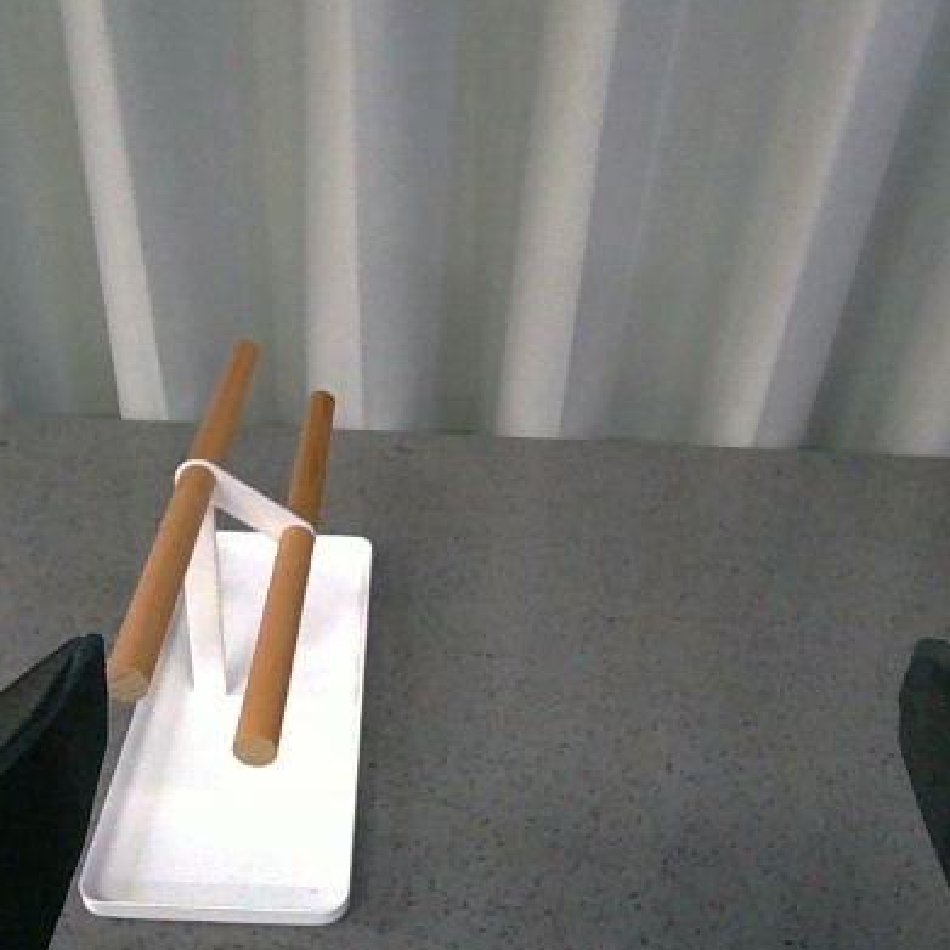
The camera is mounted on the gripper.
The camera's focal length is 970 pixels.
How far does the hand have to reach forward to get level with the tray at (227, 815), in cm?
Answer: 21.4 cm
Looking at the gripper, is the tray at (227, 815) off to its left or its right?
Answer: left
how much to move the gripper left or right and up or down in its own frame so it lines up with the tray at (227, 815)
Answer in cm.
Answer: left: 8.7 cm / down: 27.2 cm
